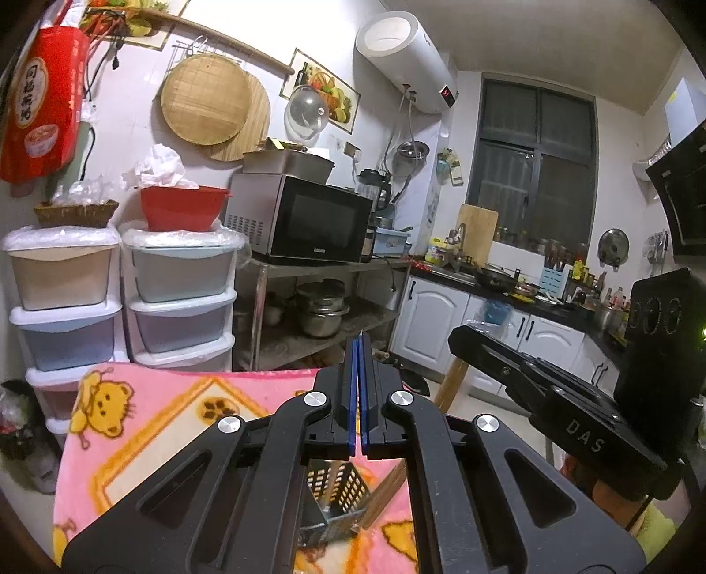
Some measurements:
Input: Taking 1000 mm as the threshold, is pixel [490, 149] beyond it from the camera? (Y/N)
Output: Y
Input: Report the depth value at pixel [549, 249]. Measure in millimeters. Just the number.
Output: 1723
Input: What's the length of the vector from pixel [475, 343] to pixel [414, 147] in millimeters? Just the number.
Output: 2001
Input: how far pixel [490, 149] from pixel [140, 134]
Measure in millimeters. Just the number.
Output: 2511
